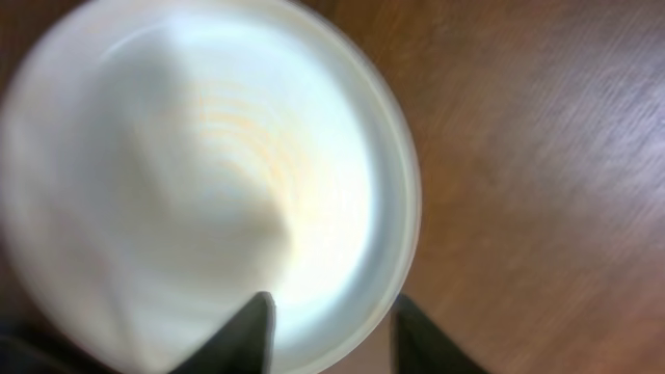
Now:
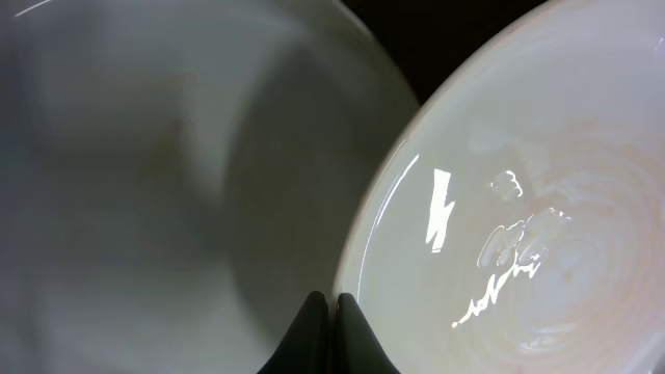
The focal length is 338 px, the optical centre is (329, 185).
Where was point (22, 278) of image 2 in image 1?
[135, 264]
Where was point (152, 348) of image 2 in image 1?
[209, 289]
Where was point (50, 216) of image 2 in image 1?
[135, 225]
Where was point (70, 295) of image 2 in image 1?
[159, 267]
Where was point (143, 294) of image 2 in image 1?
[193, 256]
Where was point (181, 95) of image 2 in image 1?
[168, 136]
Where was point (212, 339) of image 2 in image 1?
[239, 274]
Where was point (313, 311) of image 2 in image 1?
on the gripper
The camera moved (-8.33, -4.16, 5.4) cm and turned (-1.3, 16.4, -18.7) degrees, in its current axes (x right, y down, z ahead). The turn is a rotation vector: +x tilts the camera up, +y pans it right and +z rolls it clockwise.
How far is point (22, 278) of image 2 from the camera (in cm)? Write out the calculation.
Match in image 1: (135, 264)
Lens distortion: small
Corrected for the turn = (135, 264) rotated by (1.3, -16.4, 18.7) degrees = (-42, 174)
Disparity in y = 174 - 278 = -104 px
Pixels from centre = 174 - 185 = -11 px
Depth = (focal length · move down - pixels from centre · move ahead) / disparity = (338 · (-4.16) - (-11) · 5.4) / (-104) = (-1406.08 - (-59.4)) / (-104) = -1346.68 / (-104) = 12.9 cm
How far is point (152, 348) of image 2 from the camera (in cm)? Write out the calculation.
Match in image 1: (209, 289)
Lens distortion: small
Corrected for the turn = (209, 289) rotated by (1.3, -16.4, 18.7) degrees = (54, 230)
Disparity in y = 230 - 348 = -118 px
Pixels from centre = 230 - 185 = 45 px
Depth = (focal length · move down - pixels from centre · move ahead) / disparity = (338 · (-4.16) - 45 · 5.4) / (-118) = (-1406.08 - 243) / (-118) = -1649.08 / (-118) = 14.0 cm
